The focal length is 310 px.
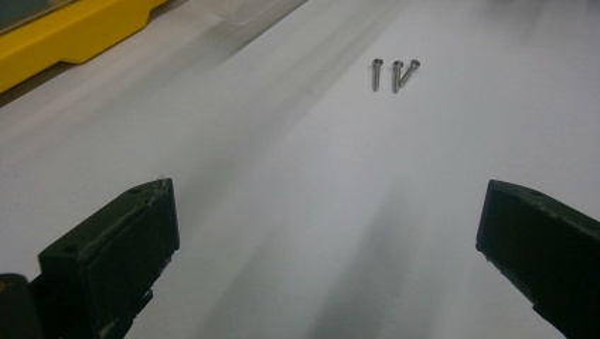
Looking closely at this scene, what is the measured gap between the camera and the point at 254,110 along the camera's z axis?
0.570 ft

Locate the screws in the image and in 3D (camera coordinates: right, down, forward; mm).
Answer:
[395, 72], at (63, -63, 199)

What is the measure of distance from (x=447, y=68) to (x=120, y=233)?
0.215 metres

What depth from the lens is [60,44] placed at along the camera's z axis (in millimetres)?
166

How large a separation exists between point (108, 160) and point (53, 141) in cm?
3.2

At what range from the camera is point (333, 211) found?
14.3cm

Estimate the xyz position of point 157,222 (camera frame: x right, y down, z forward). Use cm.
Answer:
(-3.5, 1.3, 7.6)

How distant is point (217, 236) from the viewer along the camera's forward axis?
13.3cm

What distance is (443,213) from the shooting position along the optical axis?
0.478 ft

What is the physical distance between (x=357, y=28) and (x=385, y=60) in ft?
0.123

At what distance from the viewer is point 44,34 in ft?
0.521

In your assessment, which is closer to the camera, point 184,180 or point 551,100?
point 184,180

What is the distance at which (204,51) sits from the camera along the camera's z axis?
7.85 inches

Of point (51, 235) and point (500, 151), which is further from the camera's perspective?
point (500, 151)

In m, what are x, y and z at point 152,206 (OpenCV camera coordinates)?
(-0.035, 0.009, 0.074)

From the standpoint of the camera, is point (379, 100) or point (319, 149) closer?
point (319, 149)

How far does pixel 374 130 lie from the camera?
17.2 cm

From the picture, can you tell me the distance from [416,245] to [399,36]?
15.9 centimetres
